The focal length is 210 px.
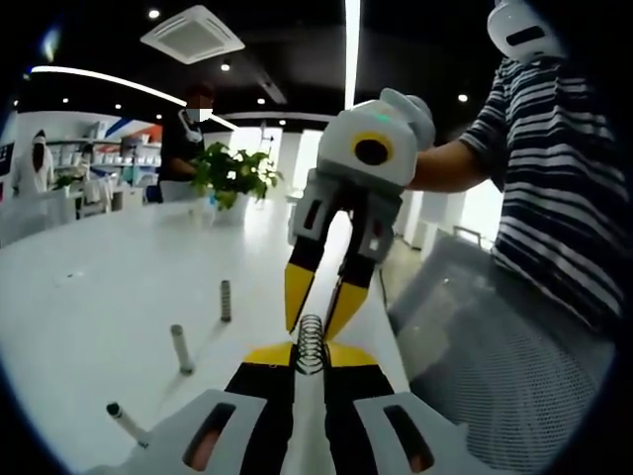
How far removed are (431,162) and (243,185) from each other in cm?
68.0

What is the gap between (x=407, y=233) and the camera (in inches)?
182.21

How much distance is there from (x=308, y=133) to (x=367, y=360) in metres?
5.386

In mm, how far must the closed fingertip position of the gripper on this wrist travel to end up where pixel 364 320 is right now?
219

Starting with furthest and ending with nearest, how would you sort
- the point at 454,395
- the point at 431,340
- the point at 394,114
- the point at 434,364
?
1. the point at 431,340
2. the point at 434,364
3. the point at 454,395
4. the point at 394,114

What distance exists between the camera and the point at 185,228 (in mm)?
638

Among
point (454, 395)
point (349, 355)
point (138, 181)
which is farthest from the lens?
point (138, 181)

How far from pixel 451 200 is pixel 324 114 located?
340.0 centimetres

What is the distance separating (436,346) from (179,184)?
1482mm

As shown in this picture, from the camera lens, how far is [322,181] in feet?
0.549

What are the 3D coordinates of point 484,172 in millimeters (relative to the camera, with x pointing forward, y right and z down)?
(263, 300, -126)

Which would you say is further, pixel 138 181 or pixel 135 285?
pixel 138 181

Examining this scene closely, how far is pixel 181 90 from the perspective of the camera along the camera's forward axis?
2798 millimetres

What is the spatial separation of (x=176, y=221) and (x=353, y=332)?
768 millimetres

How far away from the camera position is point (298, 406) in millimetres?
151

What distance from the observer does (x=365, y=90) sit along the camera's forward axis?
2953 mm

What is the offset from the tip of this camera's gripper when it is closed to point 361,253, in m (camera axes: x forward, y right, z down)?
(0.036, 0.031, -0.052)

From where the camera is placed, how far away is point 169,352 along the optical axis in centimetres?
16.8

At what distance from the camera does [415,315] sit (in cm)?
29.9

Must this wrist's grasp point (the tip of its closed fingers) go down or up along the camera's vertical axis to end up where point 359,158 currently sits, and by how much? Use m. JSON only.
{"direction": "up", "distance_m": 0.119}

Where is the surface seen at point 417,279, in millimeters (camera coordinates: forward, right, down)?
(324, 177, 60)

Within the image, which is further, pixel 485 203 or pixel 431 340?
pixel 485 203

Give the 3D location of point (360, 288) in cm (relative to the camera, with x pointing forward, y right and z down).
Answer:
(14.5, 3.3, 3.1)

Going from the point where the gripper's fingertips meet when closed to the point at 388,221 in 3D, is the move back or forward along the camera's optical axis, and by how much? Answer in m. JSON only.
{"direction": "forward", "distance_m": 0.047}

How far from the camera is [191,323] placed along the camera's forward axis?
227 mm

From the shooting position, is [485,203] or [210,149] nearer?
[210,149]

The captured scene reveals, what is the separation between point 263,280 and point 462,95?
3.762 m
